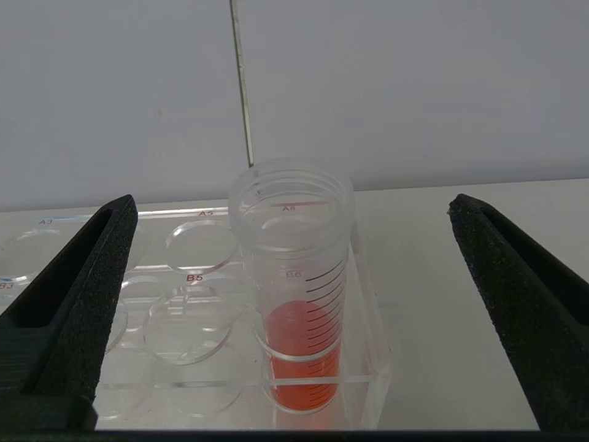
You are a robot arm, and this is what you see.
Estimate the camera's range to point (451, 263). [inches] Around 10.2 inches.
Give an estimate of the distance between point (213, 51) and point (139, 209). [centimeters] Roughly 13.5 centimeters.
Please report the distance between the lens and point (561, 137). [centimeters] That's 30.0 centimeters.
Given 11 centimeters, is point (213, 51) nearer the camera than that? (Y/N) N
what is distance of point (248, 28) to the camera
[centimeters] Point (248, 28) sits about 23.0 centimeters away.
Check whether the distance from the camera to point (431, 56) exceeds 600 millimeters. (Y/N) N
